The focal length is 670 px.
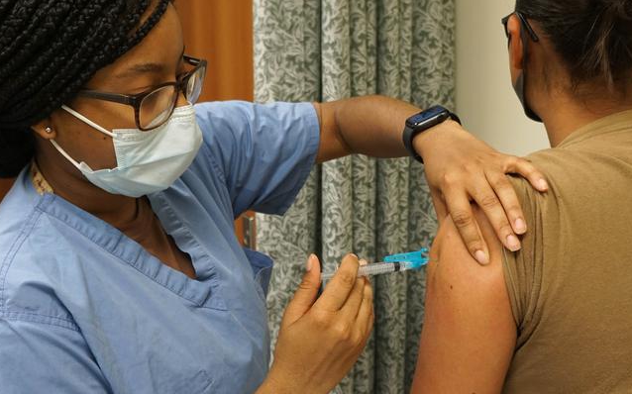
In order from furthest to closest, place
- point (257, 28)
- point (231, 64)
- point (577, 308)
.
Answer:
point (231, 64)
point (257, 28)
point (577, 308)

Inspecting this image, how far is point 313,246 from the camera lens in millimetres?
2027

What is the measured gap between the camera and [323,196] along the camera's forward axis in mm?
1972

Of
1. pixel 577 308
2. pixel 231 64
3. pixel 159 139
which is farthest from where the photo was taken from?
pixel 231 64

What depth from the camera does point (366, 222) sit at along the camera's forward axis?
2.01 m

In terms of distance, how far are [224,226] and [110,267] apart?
0.97ft

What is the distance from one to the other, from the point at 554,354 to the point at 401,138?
0.58 meters

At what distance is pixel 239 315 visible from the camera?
1.14 metres

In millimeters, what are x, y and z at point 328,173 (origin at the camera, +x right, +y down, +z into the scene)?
(37, -68, 1945)

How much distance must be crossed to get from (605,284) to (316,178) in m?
1.27

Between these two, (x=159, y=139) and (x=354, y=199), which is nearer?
(x=159, y=139)

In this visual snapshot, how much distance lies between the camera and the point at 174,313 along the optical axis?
1.04 metres

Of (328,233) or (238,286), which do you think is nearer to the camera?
(238,286)

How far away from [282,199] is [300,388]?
1.86 feet

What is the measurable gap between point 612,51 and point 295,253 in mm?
1244

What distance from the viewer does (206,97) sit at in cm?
248

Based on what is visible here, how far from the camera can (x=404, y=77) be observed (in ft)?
6.66

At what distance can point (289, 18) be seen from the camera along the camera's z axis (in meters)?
1.87

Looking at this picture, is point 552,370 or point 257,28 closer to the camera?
point 552,370

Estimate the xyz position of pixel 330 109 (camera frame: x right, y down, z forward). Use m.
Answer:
(0.03, -0.19, 1.44)

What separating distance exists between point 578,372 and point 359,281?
1.11ft

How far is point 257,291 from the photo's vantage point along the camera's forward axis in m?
1.25

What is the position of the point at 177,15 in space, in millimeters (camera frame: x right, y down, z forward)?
(-214, -282, 1053)
